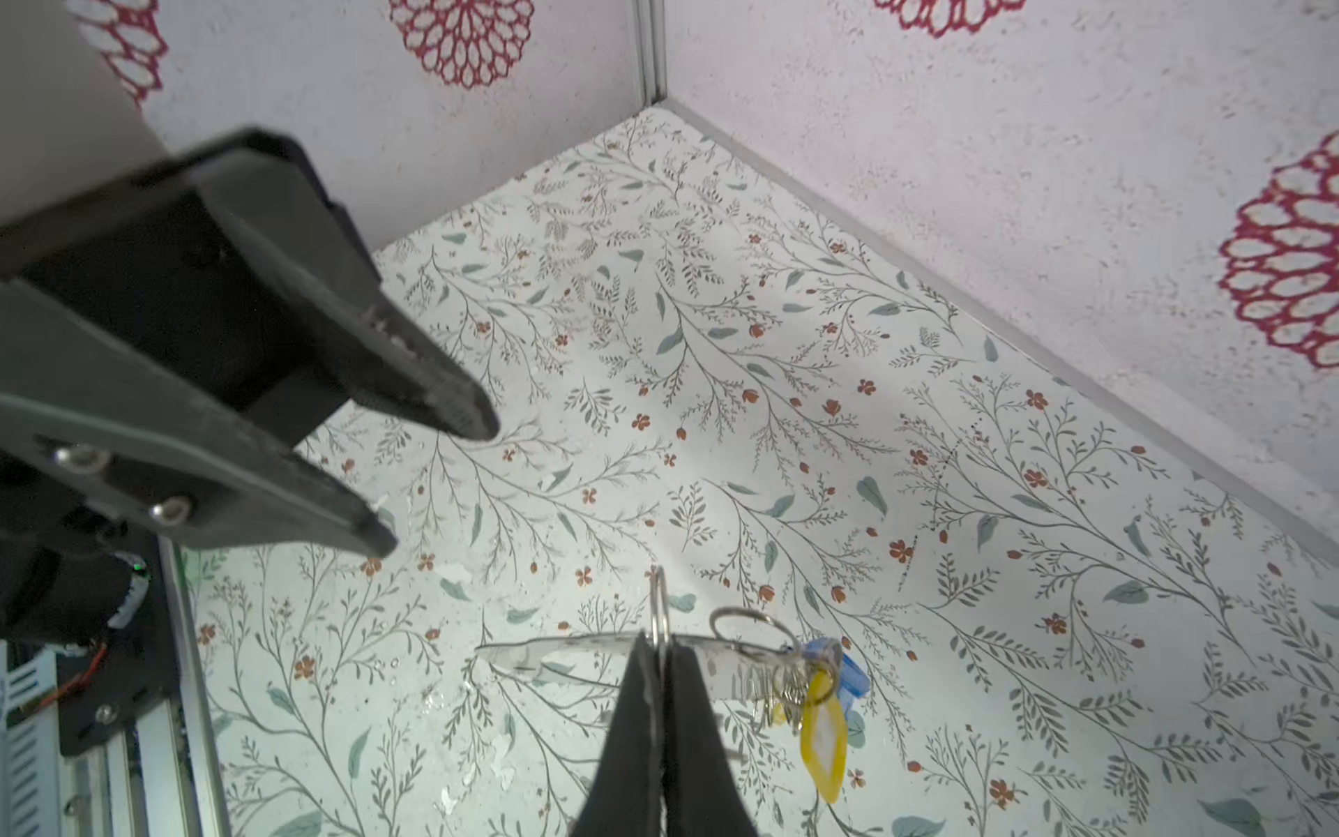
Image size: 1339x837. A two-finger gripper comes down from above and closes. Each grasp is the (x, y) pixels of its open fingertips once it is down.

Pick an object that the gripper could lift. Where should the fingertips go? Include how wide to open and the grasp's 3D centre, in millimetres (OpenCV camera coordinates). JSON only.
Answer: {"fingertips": [[699, 709], [761, 635]], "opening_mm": 44, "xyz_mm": [32, 120, 227]}

